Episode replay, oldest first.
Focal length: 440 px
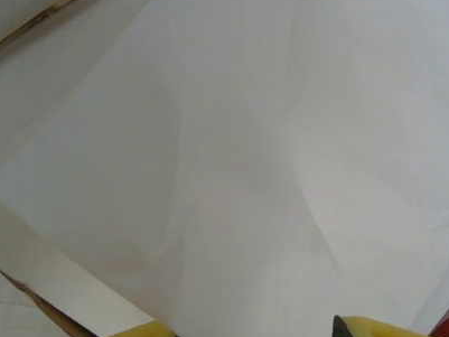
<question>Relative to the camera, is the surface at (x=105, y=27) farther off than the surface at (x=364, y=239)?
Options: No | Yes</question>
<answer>No</answer>
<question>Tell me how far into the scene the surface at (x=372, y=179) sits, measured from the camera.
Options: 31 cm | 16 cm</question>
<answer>16 cm</answer>
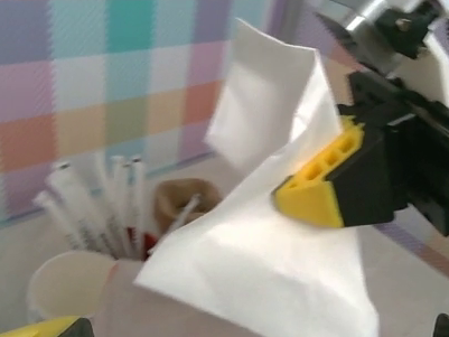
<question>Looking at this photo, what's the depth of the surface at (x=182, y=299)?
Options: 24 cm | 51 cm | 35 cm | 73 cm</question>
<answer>24 cm</answer>
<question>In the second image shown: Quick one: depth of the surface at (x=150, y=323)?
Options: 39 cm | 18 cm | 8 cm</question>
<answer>39 cm</answer>
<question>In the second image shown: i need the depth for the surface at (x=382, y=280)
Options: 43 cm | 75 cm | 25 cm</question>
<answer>75 cm</answer>
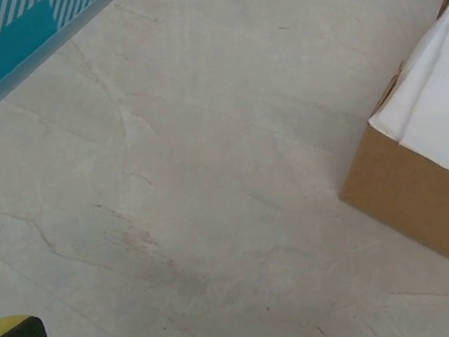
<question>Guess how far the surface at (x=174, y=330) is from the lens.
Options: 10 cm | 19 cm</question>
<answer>19 cm</answer>
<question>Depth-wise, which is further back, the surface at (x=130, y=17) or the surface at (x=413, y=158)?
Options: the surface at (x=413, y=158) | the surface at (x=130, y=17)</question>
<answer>the surface at (x=130, y=17)</answer>
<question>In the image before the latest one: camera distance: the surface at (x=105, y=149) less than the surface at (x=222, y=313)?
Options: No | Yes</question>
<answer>No</answer>
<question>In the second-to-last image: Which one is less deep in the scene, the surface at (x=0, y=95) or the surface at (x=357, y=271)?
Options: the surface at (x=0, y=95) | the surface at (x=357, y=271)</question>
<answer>the surface at (x=357, y=271)</answer>
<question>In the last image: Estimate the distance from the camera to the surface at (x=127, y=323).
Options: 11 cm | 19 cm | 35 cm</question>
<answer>19 cm</answer>
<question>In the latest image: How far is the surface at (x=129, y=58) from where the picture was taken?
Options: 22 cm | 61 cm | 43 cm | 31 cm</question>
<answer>31 cm</answer>
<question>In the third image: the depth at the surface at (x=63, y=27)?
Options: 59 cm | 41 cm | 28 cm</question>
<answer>41 cm</answer>
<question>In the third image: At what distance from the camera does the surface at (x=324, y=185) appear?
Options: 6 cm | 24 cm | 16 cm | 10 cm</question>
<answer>24 cm</answer>
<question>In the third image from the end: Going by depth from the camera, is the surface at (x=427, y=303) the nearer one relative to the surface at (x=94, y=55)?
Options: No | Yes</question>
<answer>No</answer>
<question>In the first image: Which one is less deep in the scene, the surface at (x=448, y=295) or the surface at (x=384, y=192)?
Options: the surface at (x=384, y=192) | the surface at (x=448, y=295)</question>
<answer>the surface at (x=384, y=192)</answer>
